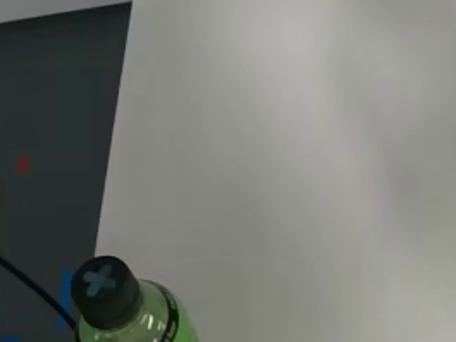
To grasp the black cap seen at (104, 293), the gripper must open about 2.9 cm.
